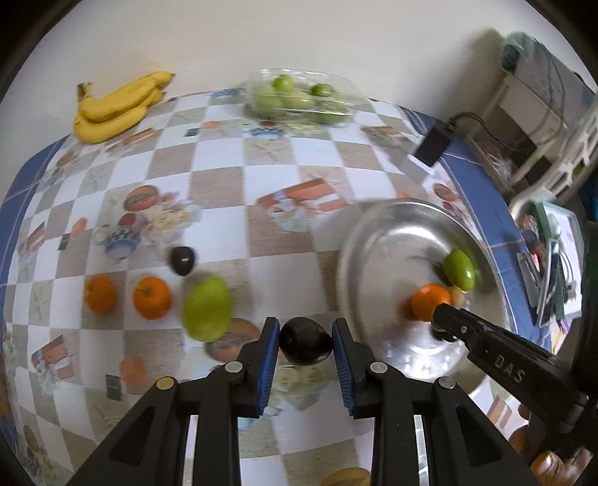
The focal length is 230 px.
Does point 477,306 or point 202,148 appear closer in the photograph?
point 477,306

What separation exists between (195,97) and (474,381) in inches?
24.08

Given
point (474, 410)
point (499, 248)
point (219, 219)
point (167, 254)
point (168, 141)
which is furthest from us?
point (499, 248)

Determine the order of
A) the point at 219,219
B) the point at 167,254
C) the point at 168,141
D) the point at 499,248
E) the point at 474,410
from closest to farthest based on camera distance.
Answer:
the point at 474,410, the point at 167,254, the point at 219,219, the point at 168,141, the point at 499,248

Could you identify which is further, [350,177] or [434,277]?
[350,177]

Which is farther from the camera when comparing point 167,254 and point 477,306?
point 477,306

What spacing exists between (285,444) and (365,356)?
0.137m

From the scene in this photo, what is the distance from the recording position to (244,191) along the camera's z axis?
240 mm

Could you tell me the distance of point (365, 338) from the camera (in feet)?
0.639

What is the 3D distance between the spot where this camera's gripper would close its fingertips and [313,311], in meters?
0.073

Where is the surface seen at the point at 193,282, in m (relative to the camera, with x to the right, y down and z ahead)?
(-0.101, 0.018, 0.193)

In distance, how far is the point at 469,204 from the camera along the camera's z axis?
31.9 cm

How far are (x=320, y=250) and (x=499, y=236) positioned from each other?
1.159ft

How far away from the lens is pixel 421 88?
38.0 cm

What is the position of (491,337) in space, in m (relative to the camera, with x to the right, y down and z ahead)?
(0.092, 0.036, 0.080)

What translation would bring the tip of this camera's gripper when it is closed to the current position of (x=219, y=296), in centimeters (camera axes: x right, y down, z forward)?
(-6.3, -1.0, 3.5)

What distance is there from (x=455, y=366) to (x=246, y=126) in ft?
1.381

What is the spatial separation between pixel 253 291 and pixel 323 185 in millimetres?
150

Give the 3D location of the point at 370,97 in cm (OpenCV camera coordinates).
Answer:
(15.2, -37.6, 40.5)

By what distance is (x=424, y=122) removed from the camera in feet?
1.385

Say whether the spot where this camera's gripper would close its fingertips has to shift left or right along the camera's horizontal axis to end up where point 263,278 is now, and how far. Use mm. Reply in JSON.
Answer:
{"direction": "left", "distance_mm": 36}

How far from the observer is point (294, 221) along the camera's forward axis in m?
0.236

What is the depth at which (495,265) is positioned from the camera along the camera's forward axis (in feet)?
0.897

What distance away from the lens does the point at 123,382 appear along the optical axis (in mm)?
139

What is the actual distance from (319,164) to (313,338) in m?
0.236

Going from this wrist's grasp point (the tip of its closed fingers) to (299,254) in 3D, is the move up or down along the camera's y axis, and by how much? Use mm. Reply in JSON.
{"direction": "up", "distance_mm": 43}

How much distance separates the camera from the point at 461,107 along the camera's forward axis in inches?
16.33
